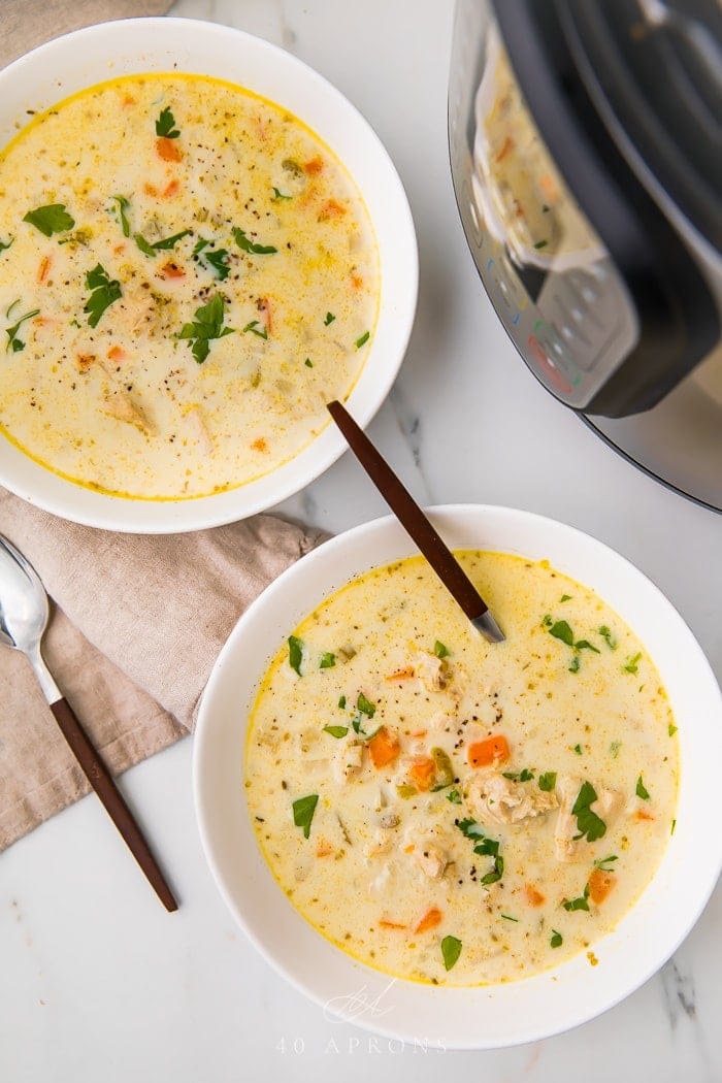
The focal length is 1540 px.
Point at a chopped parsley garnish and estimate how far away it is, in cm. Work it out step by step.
Pixel: (205, 328)
Endpoints: (193, 355), (221, 297)
Span in pixels = √((221 - 193)² + (355 - 297)²) = 64 px
True span ≈ 2.5 cm
Distance = focal length × true span / span in pixels = 1540 × 2.5 / 64 = 60.2 cm
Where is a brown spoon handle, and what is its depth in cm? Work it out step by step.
Pixel: (110, 798)
Endpoints: (57, 700), (173, 909)
Span in pixels = √((173 - 57)² + (909 - 700)²) = 239 px
True span ≈ 9.5 cm
Distance = focal length × true span / span in pixels = 1540 × 9.5 / 239 = 61.2 cm
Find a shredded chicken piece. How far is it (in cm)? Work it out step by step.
Pixel: (505, 799)
Endpoints: (466, 793), (555, 806)
Span in pixels = √((555 - 466)² + (806 - 793)²) = 90 px
True span ≈ 3.4 cm
Distance = focal length × true span / span in pixels = 1540 × 3.4 / 90 = 58.2 cm
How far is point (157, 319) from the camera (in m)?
0.601
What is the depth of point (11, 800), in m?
0.619
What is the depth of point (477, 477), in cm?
61.9
